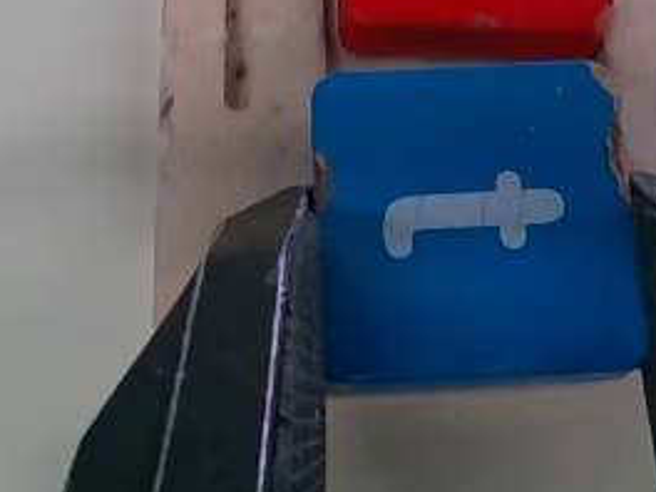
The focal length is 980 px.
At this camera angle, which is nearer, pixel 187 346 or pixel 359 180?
pixel 187 346

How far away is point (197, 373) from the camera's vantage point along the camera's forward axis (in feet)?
0.226

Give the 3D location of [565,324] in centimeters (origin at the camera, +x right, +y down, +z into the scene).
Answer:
(2.2, 0.7, 9.1)

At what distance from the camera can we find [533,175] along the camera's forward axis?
3.73 inches

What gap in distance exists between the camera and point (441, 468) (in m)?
0.101

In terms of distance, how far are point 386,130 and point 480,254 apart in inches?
0.61

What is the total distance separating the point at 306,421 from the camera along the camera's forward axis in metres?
0.073

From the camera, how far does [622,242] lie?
0.303 feet

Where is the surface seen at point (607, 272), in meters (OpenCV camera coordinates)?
(0.026, 0.002, 0.092)

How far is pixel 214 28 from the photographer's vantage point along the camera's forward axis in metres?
0.113

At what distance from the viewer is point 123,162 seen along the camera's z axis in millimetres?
110

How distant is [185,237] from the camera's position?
10.8 cm

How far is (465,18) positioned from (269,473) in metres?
0.062

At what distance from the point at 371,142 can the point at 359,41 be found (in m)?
0.018

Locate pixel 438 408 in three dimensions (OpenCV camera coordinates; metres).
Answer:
(0.012, 0.017, 0.105)

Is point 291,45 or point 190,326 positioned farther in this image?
point 291,45

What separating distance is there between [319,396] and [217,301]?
12 mm

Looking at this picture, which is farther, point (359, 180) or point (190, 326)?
point (359, 180)

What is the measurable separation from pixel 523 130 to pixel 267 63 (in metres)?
0.032

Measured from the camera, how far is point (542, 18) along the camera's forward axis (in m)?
0.107

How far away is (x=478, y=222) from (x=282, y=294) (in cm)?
2.6
